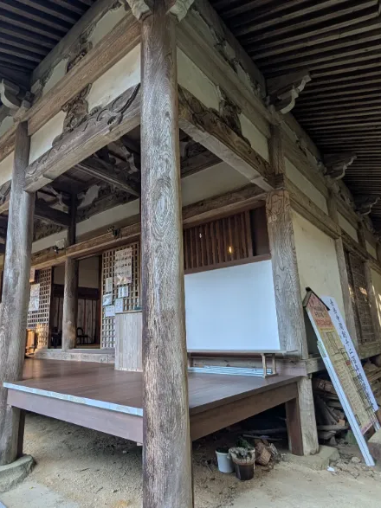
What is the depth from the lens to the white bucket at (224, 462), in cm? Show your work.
Edges: (223, 451), (225, 473)
Real span across the view ≈ 19.8 cm
Apparent span = √((225 - 223)² + (473 - 451)²) = 22 px
Focal length ≈ 320 px
Distance = focal length × real span / apparent span = 320 × 19.8 / 22 = 288.0 cm
